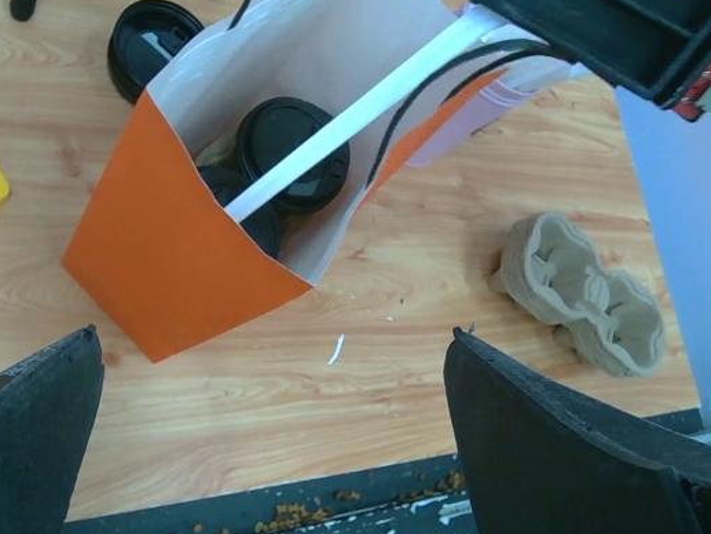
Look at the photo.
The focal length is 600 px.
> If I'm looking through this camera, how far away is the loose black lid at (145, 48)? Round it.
About 50 centimeters
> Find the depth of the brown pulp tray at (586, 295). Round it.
About 67 centimeters
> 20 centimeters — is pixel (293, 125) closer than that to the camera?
No
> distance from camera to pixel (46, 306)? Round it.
About 43 centimeters
